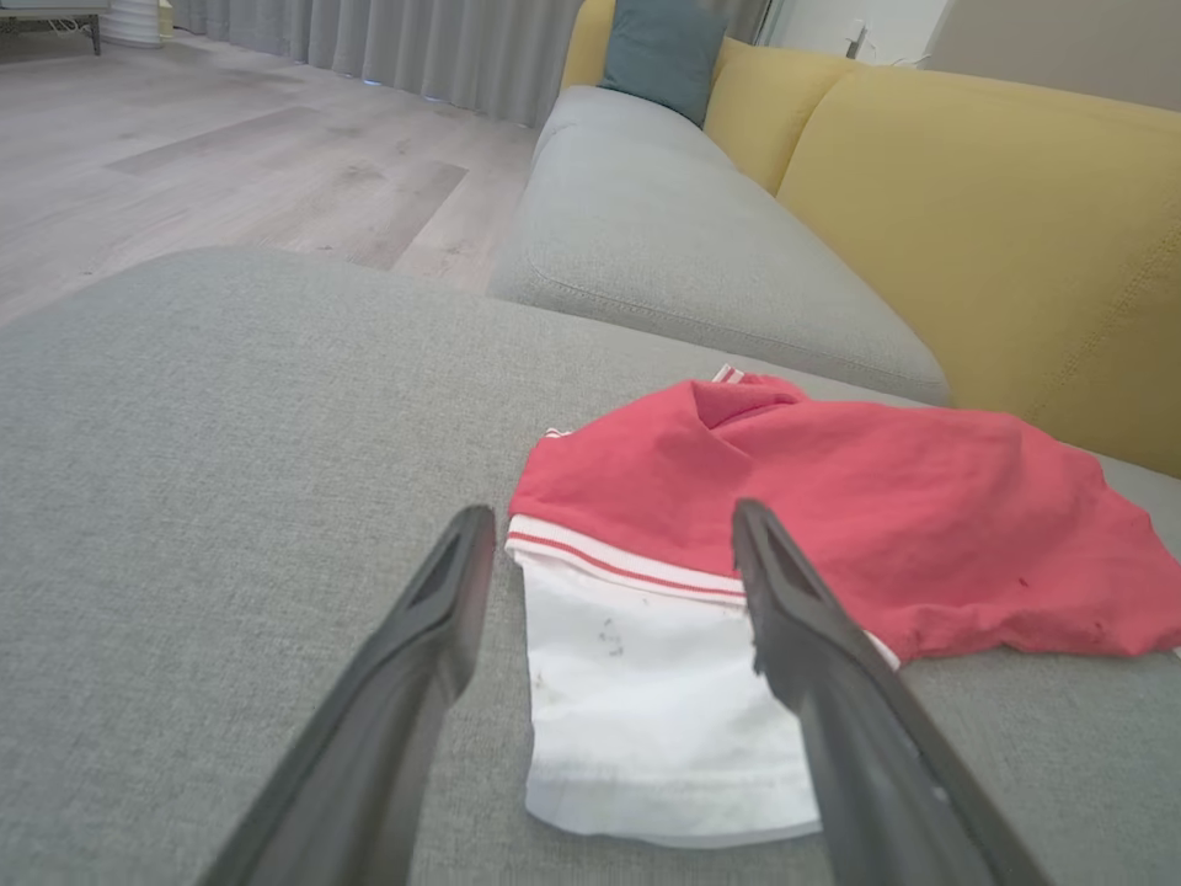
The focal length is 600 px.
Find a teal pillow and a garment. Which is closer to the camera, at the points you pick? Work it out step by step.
Teal pillow: at (667, 35), depth ≈ 235.5 cm
Garment: at (979, 549), depth ≈ 27.7 cm
Compare the depths: 27.7 < 235.5
Answer: garment
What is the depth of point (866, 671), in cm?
7.0
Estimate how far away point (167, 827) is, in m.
0.15
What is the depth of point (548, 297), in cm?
62.6
